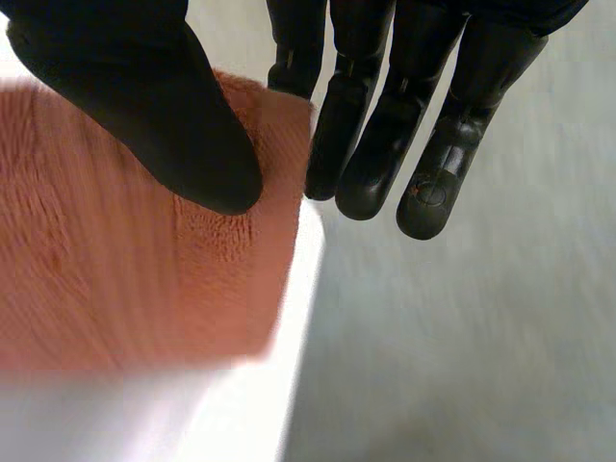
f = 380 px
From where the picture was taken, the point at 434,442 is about 65.1 centimeters away.
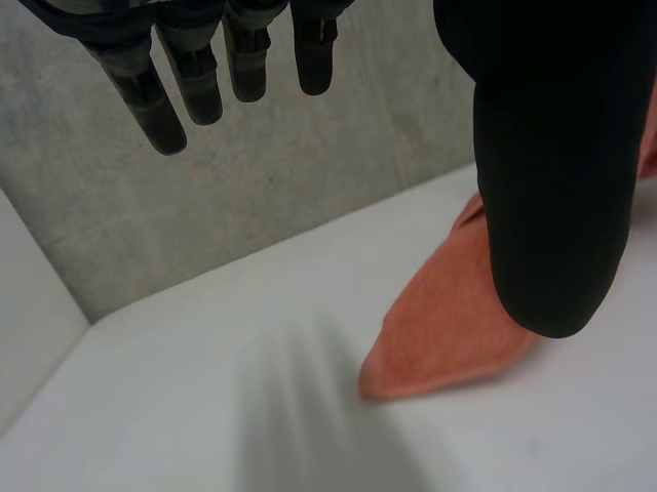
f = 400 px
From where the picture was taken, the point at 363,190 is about 68.1 centimeters away.
